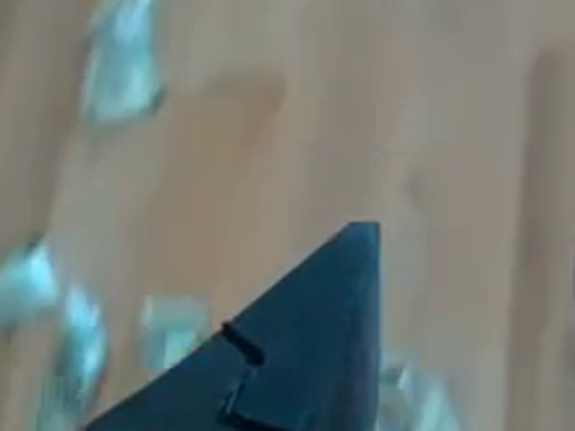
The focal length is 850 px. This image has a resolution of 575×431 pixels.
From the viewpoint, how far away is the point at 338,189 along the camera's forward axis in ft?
0.943

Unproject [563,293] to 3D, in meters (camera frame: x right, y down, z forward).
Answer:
(0.082, 0.023, 0.247)

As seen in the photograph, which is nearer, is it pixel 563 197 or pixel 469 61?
pixel 563 197

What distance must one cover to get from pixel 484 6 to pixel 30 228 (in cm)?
18.9

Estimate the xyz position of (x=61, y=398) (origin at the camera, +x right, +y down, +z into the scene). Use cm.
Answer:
(-7.4, 6.0, 30.8)

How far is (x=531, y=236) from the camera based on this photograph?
0.834ft

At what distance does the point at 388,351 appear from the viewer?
0.875 feet

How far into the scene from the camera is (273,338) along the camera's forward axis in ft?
0.251

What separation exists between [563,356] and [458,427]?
0.121 ft

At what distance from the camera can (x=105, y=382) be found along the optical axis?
30.8 cm

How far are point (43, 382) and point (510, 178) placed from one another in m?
0.175

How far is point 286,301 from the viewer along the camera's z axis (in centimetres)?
8.4

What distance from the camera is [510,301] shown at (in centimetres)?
25.3

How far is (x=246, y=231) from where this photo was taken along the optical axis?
0.299 meters

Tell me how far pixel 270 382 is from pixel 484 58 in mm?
226

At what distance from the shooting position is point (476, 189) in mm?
266

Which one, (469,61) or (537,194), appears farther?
(469,61)

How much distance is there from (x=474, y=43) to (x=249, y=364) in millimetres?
227

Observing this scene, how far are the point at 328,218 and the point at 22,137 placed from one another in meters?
0.139

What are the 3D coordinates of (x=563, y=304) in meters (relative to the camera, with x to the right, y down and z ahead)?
(0.081, 0.026, 0.246)
